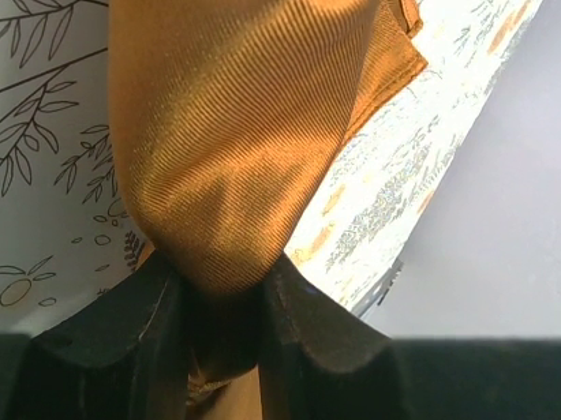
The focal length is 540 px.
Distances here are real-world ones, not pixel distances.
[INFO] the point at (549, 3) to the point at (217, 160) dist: 0.544 m
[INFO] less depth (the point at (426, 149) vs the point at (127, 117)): the point at (127, 117)
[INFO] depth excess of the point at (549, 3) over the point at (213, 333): 0.407 m
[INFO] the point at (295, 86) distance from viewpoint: 0.098 m
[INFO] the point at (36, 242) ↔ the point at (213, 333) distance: 0.047 m
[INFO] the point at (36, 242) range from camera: 0.122 m
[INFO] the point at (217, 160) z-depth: 0.101 m
